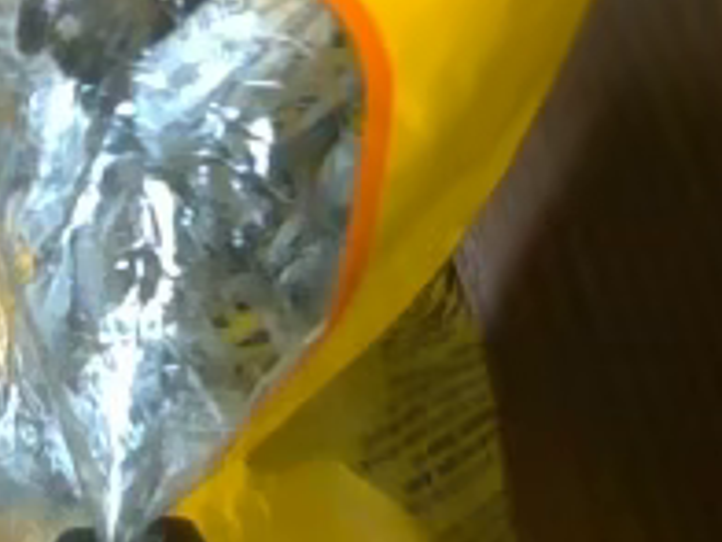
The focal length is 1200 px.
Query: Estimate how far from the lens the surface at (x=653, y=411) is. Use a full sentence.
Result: The surface at (x=653, y=411) appears at a camera distance of 0.214 metres.
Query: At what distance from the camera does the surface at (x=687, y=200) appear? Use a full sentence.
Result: Relative to the camera, the surface at (x=687, y=200) sits at a depth of 0.211 metres.
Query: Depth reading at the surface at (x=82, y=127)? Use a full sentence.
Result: The estimated depth of the surface at (x=82, y=127) from the camera is 0.084 metres.
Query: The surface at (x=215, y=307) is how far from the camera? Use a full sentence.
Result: Seen from the camera, the surface at (x=215, y=307) lies at a depth of 0.085 metres.
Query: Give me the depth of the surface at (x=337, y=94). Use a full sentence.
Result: The range from the camera to the surface at (x=337, y=94) is 0.084 metres.
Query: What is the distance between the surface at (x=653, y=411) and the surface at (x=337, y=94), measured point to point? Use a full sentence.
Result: Going straight from the surface at (x=653, y=411) to the surface at (x=337, y=94) covers 0.144 metres.
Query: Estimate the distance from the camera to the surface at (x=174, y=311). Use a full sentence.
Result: Along the camera's viewing axis, the surface at (x=174, y=311) is 0.084 metres out.
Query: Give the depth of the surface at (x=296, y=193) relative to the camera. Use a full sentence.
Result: The camera is separated from the surface at (x=296, y=193) by 0.084 metres.
